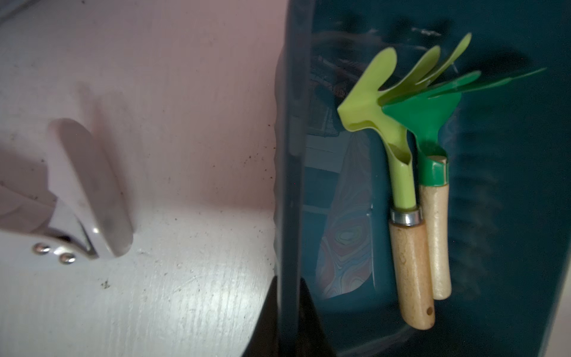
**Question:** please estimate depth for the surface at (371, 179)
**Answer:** Approx. 14.2cm.

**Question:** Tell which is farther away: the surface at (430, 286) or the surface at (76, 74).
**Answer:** The surface at (430, 286).

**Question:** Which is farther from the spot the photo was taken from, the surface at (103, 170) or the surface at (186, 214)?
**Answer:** The surface at (186, 214).

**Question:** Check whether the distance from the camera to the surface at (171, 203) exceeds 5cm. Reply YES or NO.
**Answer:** YES.

